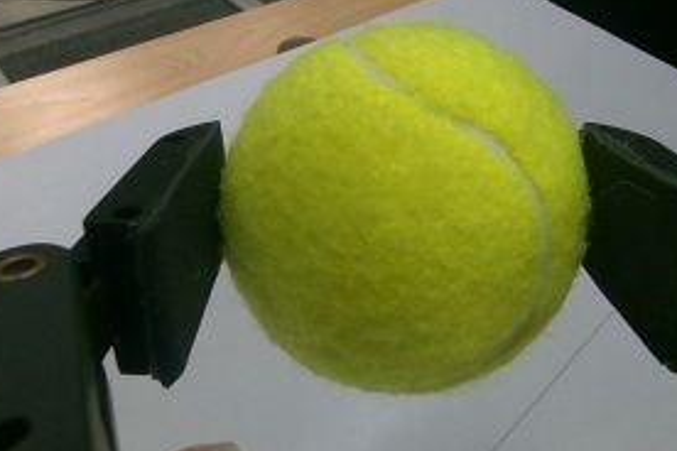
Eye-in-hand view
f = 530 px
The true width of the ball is 66mm.
